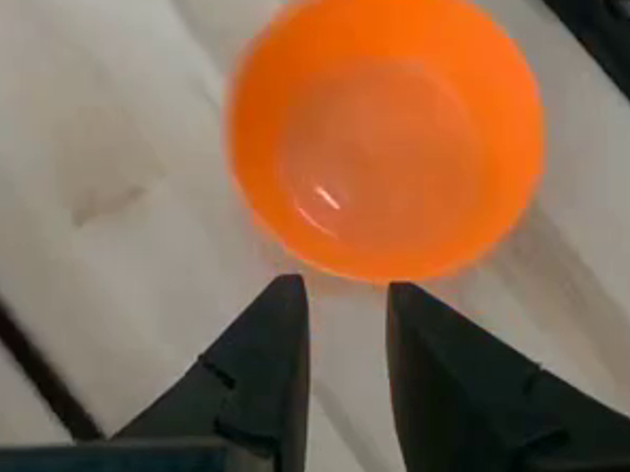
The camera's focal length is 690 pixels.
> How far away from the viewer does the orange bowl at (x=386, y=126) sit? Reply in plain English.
The estimated depth of the orange bowl at (x=386, y=126) from the camera is 31.4 centimeters.
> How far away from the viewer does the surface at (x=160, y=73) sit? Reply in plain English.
The estimated depth of the surface at (x=160, y=73) from the camera is 31.4 centimeters.
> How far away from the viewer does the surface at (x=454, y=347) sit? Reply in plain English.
The estimated depth of the surface at (x=454, y=347) from the camera is 8.2 centimeters.
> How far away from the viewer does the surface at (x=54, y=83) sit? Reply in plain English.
The estimated depth of the surface at (x=54, y=83) from the camera is 31.1 centimeters.
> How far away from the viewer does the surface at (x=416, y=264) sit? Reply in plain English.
The estimated depth of the surface at (x=416, y=264) from the camera is 28.6 centimeters.
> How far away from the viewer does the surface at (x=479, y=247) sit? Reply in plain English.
The estimated depth of the surface at (x=479, y=247) from the camera is 26.4 centimeters.
